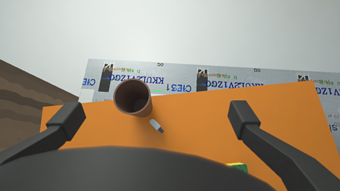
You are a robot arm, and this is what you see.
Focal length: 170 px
How far does the hand need to go straight ahead to be even with the cup, in m?
Answer: 0.230 m more.
Which side of the fingers is the cup on, and how far over, in m?
Answer: Best guess: 0.073 m left.
Need depth of the plug from the camera. Use m.
Answer: I'd say 0.368 m.
